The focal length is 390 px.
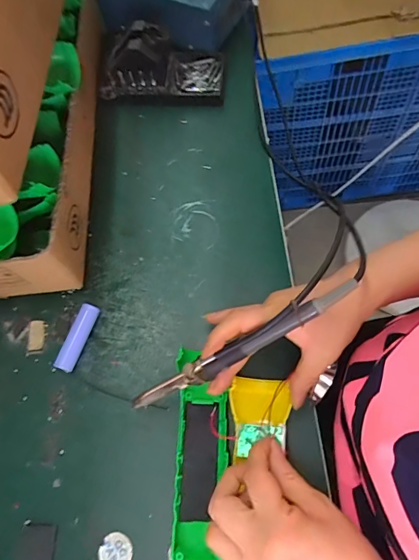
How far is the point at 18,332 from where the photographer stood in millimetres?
397

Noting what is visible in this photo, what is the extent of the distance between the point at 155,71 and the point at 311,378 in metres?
0.389

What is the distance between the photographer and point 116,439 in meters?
0.352

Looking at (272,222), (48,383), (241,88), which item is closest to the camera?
(48,383)

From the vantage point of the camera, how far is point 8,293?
396mm

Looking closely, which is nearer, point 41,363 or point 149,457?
point 149,457

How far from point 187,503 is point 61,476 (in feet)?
0.399

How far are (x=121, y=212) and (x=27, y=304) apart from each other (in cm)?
14.0

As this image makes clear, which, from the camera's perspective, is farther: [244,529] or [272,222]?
[272,222]

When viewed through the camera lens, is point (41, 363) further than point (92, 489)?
Yes

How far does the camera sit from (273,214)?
431 mm

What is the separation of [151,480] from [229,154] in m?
0.355

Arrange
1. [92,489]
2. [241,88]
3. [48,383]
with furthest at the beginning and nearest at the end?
1. [241,88]
2. [48,383]
3. [92,489]

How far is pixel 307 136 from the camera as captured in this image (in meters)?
0.955

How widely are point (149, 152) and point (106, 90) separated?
0.109 metres

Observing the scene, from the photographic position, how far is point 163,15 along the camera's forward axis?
0.490m

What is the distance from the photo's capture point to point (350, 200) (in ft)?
4.096

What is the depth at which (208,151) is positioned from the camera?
0.466 meters

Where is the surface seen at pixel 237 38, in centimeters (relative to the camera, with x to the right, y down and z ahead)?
(3.5, -30.2, 48.9)

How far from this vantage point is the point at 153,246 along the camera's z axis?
1.386 feet

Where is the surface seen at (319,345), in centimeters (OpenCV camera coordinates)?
(8.7, 5.1, 31.0)

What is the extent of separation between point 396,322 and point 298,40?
0.690 m

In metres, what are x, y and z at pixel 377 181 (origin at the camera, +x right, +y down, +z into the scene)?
(0.510, -0.298, 1.184)
